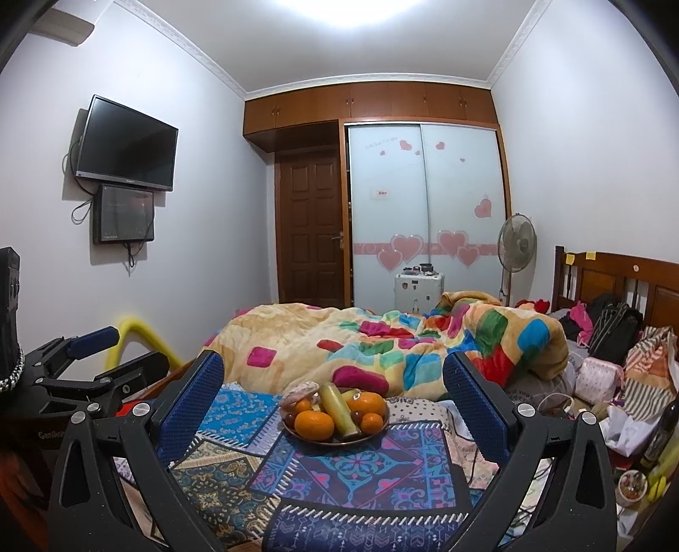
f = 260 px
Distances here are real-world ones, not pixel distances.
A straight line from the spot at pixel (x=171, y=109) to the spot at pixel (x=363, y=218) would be 1.81 m long.
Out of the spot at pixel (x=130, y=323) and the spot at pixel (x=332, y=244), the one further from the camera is the spot at pixel (x=332, y=244).
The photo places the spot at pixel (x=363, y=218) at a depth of 2.25 m.
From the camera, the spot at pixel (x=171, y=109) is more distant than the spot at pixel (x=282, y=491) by 1.00 m.
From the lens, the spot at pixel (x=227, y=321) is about 2.18 m away.
